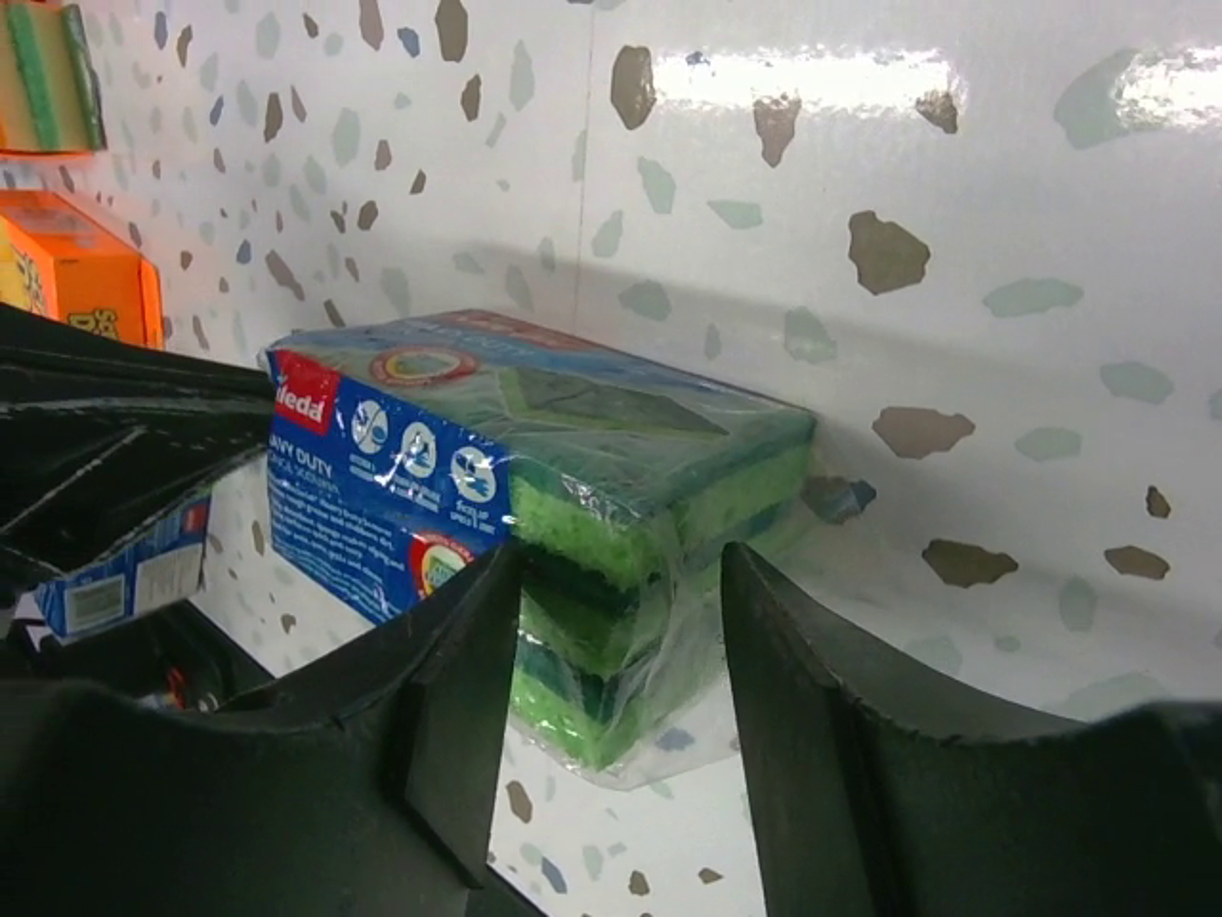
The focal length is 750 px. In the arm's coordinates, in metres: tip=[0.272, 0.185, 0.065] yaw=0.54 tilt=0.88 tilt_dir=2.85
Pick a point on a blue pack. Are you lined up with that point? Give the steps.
Blue pack: pixel (155, 574)
Spot straight below the gripper: (619, 560)
Offset right in the image ~ -0.376 m
Offset up in the image ~ -0.117 m
Image right, in the arm's axes = (cos(yaw), sin(yaw)) = (cos(0.54), sin(0.54)) = (0.858, 0.514)
Image up, in the arm's axes = (-sin(yaw), cos(yaw)) = (-0.514, 0.858)
Move = offset right * image right + offset up * image up = -0.376 * (0.858, 0.514) + (-0.117) * (-0.514, 0.858) = (-0.262, -0.294) m
Target = tip + move = (0.272, 0.185) + (-0.262, -0.294) = (0.010, -0.109) m
Length of the move = sqrt((-0.262)**2 + (-0.294)**2) = 0.394 m
Lined up (within 0.02 m)? 0.394 >= 0.02, so no
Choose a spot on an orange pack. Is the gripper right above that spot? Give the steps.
Orange pack: pixel (65, 272)
Spot straight below the gripper: (619, 560)
Offset right in the image ~ -0.372 m
Offset up in the image ~ 0.053 m
Image right, in the arm's axes = (cos(yaw), sin(yaw)) = (cos(0.54), sin(0.54)) = (0.858, 0.514)
Image up, in the arm's axes = (-sin(yaw), cos(yaw)) = (-0.514, 0.858)
Move = offset right * image right + offset up * image up = -0.372 * (0.858, 0.514) + 0.053 * (-0.514, 0.858) = (-0.346, -0.146) m
Target = tip + move = (0.272, 0.185) + (-0.346, -0.146) = (-0.074, 0.039) m
Length of the move = sqrt((-0.346)**2 + (-0.146)**2) = 0.376 m
Lined up (within 0.02 m)? 0.376 >= 0.02, so no
